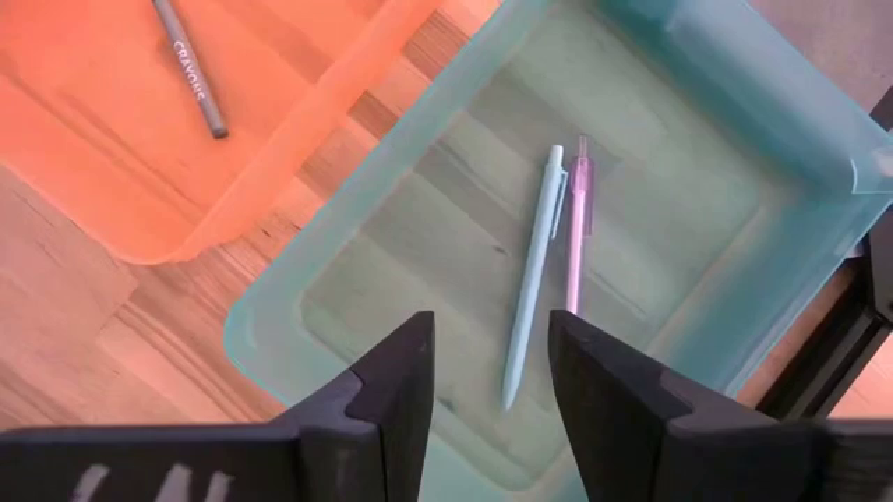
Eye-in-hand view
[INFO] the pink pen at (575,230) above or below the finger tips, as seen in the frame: above
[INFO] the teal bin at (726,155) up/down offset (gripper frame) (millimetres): 16 up
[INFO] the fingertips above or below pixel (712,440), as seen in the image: above
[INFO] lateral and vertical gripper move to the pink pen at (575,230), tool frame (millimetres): 55 to the right; 21 down
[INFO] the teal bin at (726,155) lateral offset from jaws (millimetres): 147 to the right
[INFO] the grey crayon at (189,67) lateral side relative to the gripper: left
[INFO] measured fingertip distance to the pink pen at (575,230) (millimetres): 156
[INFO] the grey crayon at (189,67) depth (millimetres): 232
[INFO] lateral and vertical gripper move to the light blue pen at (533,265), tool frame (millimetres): 32 to the right; 40 down
